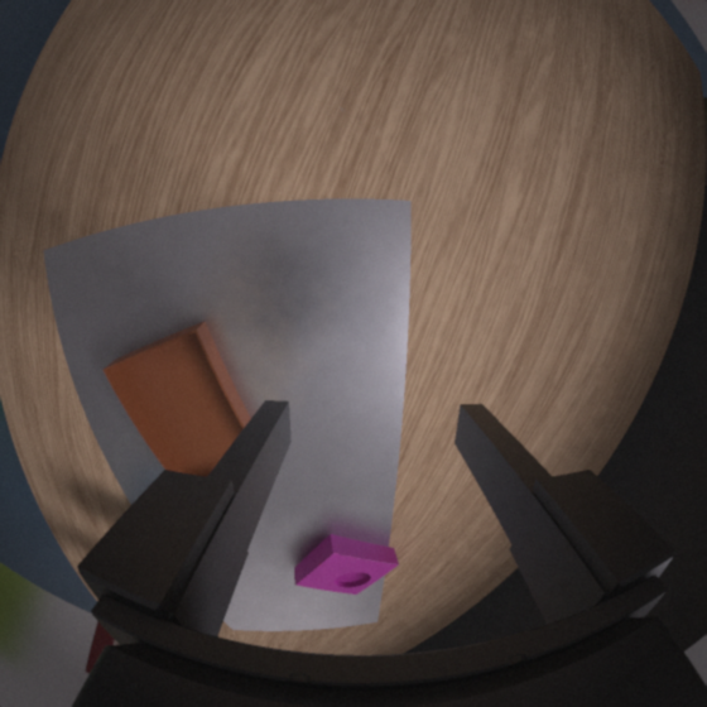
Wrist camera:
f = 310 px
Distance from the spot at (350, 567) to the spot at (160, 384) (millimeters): 250
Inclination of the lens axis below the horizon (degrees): 66
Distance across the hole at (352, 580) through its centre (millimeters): 41
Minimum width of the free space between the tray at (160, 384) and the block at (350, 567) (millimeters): 110
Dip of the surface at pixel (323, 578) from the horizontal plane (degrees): 0
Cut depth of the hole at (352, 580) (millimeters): 8
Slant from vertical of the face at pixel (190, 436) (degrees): 90
